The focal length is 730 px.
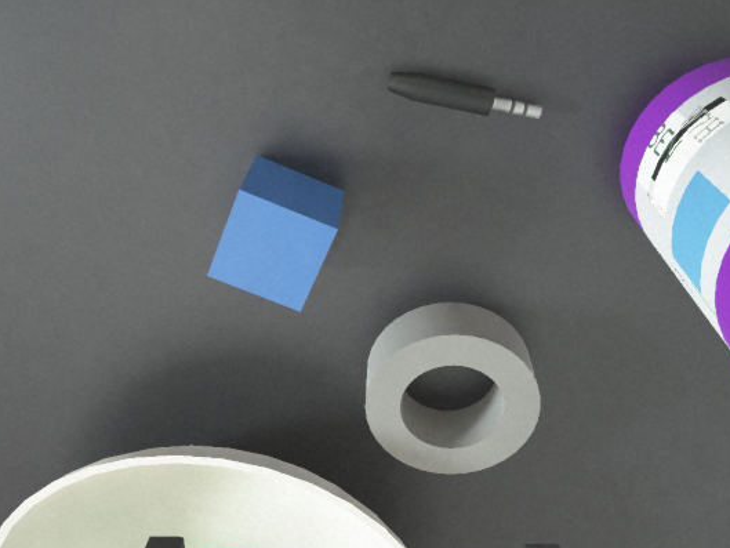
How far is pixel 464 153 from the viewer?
0.208 meters

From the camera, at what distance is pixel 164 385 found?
25.0 centimetres

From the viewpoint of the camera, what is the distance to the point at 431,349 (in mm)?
216

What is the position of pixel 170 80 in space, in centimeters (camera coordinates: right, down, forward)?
(-5.4, -5.4, 20.1)

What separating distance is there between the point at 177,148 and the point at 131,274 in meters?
0.046

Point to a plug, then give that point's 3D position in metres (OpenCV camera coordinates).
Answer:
(456, 94), at (0.024, -0.047, 0.193)

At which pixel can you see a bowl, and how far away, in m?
(213,518), 0.273 m

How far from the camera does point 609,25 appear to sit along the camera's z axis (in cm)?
19.1

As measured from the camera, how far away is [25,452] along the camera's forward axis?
0.266 metres

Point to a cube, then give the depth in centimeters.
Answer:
(278,233), 19.1 centimeters

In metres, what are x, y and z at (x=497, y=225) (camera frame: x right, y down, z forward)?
(0.039, -0.014, 0.218)

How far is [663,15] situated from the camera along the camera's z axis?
189mm

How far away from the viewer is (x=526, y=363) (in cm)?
21.9

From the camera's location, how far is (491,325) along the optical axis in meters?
0.224
